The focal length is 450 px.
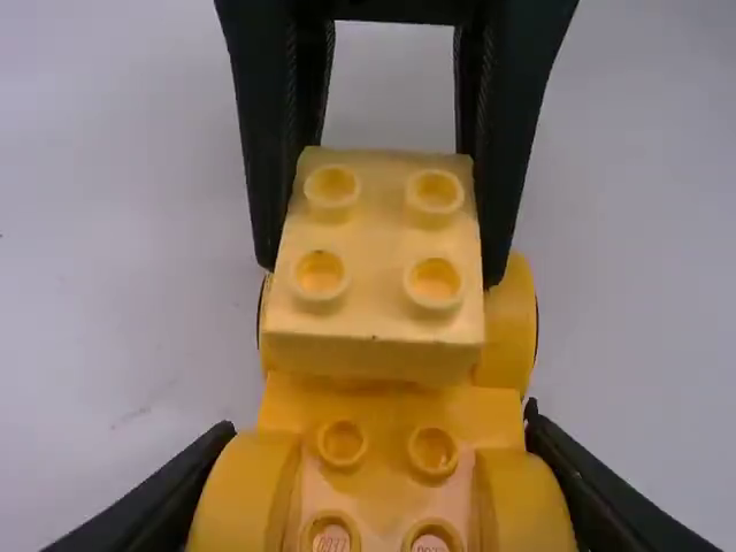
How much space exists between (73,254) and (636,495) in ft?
0.52

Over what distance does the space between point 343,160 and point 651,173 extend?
5.33 inches

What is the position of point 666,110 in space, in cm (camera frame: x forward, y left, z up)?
(18.9, -12.2, 7.2)

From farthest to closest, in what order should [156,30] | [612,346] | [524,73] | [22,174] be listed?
[156,30], [22,174], [612,346], [524,73]

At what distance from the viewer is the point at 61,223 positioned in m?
0.15

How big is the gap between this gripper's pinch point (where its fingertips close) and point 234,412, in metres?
0.04

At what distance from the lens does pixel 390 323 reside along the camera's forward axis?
7.0cm

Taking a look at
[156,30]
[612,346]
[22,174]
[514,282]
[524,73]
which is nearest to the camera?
[524,73]

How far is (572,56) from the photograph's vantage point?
218mm

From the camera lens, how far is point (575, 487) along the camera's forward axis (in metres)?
0.07

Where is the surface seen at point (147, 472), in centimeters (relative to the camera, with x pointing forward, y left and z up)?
(10.0, 5.2, -4.3)

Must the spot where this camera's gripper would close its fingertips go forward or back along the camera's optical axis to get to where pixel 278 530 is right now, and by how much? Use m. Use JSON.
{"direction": "back", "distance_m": 0.027}

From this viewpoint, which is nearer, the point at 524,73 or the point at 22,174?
the point at 524,73

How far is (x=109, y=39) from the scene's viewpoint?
0.752 feet

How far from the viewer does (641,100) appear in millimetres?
194

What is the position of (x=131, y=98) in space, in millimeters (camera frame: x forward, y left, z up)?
(195, 108, 80)

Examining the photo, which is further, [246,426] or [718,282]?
[718,282]

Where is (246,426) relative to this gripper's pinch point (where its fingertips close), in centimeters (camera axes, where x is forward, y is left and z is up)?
(1.1, 3.2, 0.0)

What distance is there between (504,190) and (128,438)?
100 millimetres

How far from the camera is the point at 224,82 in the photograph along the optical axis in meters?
0.20

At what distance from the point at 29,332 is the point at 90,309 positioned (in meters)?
0.02

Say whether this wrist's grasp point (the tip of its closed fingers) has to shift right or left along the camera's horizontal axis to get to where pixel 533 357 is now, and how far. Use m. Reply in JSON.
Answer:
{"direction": "right", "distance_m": 0.031}

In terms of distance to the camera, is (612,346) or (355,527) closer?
(355,527)

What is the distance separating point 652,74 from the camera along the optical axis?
20.8cm

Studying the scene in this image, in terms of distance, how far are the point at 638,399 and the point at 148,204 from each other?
0.524 ft

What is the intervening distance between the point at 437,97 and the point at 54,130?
0.16m

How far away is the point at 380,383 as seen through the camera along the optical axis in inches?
3.51
